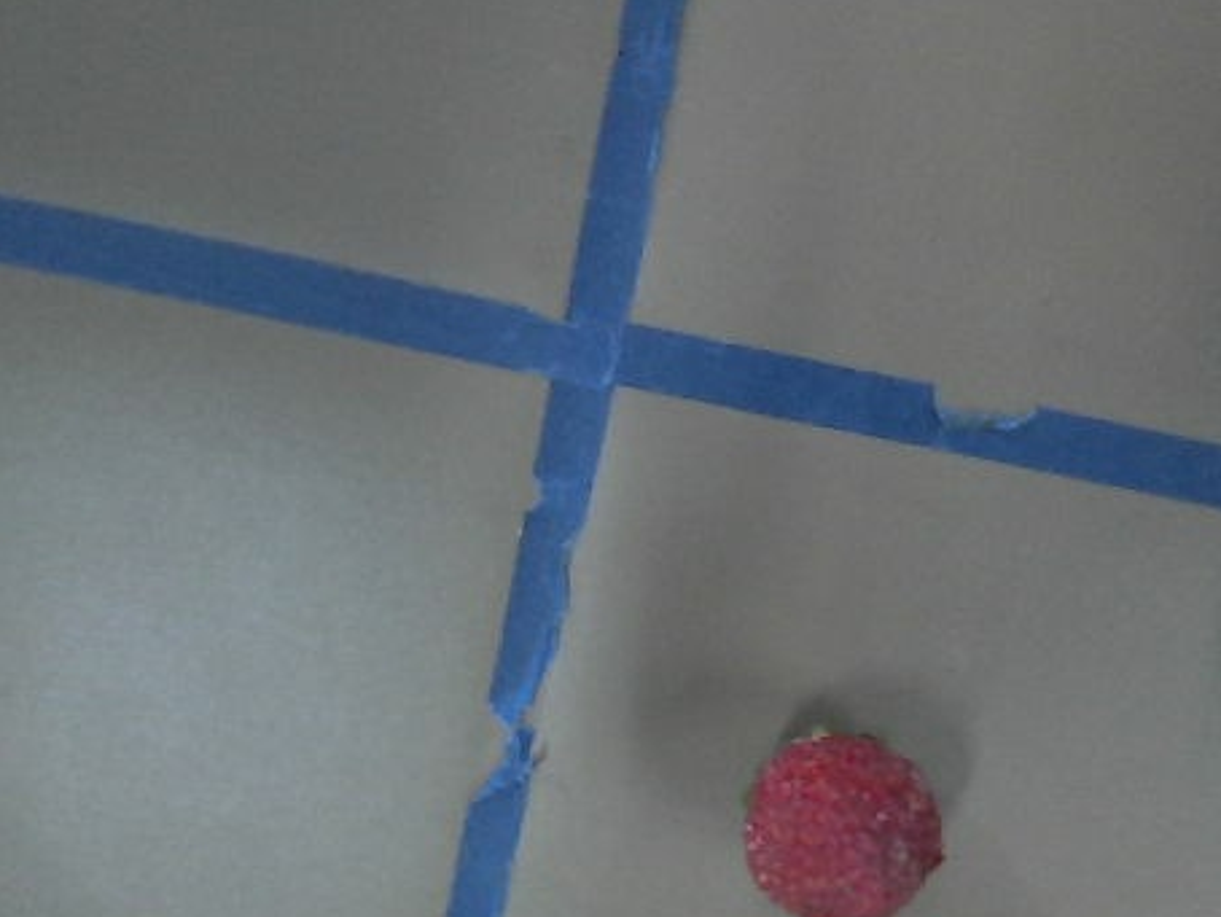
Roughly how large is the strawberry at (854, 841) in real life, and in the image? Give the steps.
Real size ≈ 2.8 cm
Edge pixels: (765, 771), (915, 889)
Size in pixels = √((915 - 765)² + (889 - 771)²) = 191 px
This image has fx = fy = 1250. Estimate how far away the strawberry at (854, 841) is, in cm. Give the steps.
Distance = focal length · real size / size in pixels = 1250 · 2.8 / 191 = 18.3 cm
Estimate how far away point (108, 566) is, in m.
0.199
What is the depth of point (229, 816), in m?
0.211
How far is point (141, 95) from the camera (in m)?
0.180
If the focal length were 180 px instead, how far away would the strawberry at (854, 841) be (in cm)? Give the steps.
Distance = focal length · real size / size in pixels = 180 · 2.8 / 191 = 2.6 cm
